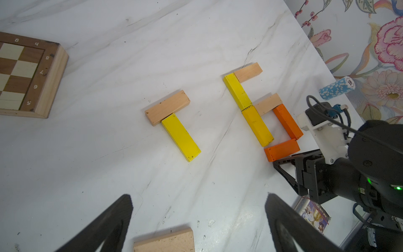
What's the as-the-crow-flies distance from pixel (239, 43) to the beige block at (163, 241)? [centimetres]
46.5
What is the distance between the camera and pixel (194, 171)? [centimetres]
27.0
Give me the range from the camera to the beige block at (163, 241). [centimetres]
21.3
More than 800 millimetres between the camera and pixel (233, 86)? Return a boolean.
False
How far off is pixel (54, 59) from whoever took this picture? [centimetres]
23.5
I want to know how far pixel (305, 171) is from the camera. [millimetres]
236
